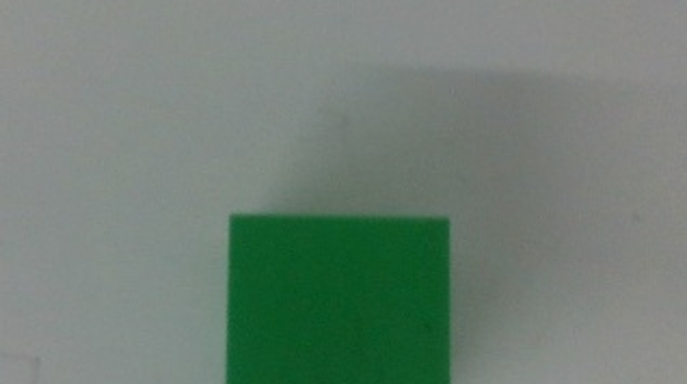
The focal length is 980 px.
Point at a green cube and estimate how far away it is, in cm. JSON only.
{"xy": [338, 328], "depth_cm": 21.5}
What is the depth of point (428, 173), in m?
0.267
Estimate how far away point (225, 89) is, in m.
0.265
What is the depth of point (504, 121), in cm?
26.8
